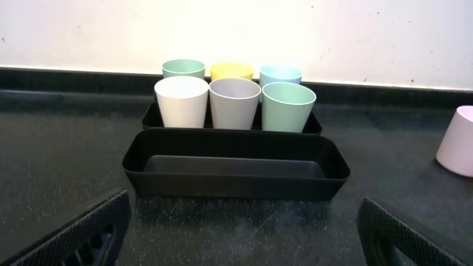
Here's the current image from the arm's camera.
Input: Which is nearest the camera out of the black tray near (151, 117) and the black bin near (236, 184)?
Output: the black bin
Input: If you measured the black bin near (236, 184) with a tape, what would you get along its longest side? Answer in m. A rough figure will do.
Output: 0.27 m
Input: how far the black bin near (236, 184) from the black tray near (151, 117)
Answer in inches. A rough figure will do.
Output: 8 in
